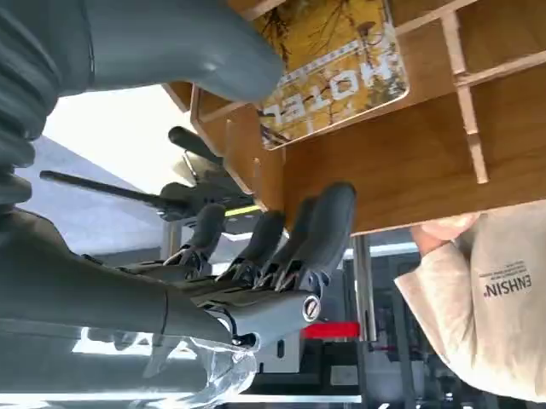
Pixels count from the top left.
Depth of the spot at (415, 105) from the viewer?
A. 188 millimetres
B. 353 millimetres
A. 188 millimetres
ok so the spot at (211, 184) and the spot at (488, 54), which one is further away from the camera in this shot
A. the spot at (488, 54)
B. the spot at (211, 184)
B. the spot at (211, 184)
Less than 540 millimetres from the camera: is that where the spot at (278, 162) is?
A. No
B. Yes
B. Yes
